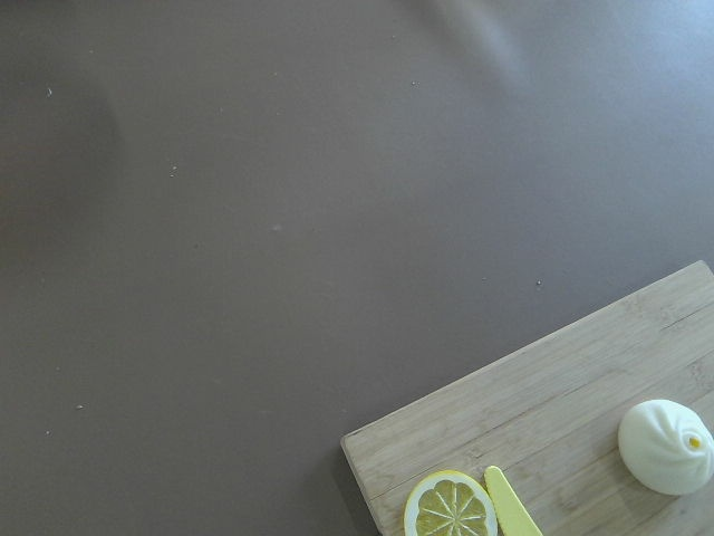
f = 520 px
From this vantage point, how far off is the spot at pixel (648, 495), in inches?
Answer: 13 inches
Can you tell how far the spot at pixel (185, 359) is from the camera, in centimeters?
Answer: 35 centimeters
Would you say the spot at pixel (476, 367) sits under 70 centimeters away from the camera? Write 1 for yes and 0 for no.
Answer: 1
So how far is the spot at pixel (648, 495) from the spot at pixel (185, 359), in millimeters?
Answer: 321 millimeters
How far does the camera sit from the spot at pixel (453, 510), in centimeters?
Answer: 32 centimeters
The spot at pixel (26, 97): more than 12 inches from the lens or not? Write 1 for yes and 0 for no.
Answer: 1
